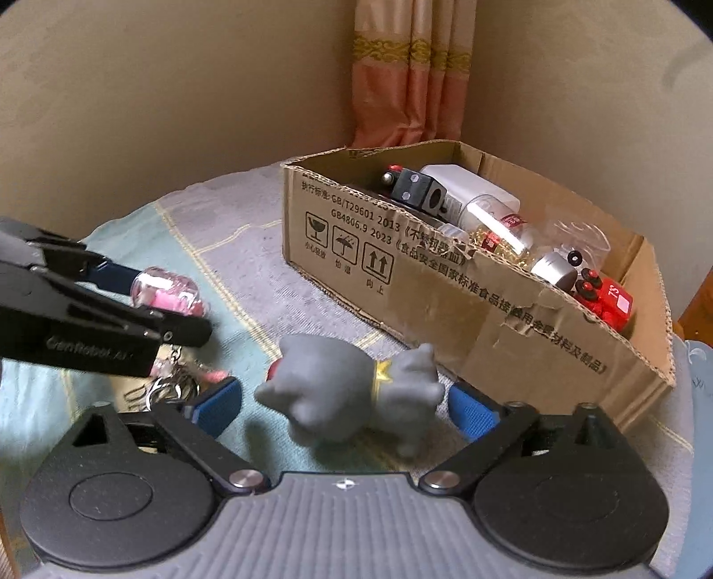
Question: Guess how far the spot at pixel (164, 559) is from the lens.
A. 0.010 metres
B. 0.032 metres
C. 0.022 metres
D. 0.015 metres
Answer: B

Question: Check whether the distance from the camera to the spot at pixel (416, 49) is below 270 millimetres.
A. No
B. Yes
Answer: A

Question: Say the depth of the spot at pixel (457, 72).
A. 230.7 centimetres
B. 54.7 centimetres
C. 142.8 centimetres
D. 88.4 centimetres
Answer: B

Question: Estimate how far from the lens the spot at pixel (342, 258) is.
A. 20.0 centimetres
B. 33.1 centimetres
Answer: A

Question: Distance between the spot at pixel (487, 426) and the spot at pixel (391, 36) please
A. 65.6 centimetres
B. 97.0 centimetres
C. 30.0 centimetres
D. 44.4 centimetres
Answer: A

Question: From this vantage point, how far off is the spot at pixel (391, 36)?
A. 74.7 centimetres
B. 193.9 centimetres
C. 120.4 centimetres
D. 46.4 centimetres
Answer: D

